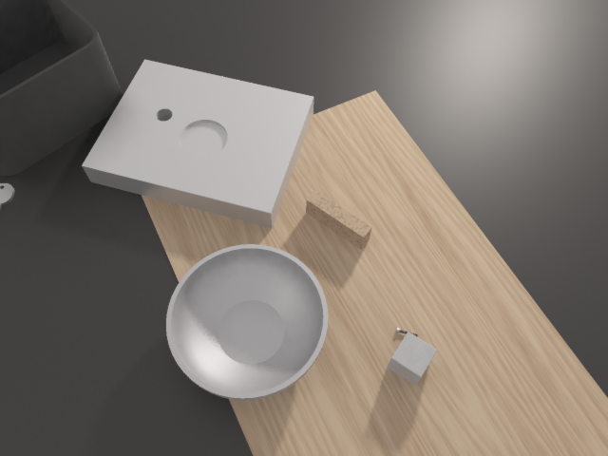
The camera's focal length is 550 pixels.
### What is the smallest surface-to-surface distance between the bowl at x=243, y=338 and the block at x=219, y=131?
1.6 in

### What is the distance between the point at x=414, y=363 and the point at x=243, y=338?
5.6 in

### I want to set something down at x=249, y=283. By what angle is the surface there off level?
31 degrees

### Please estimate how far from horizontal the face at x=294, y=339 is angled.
26 degrees

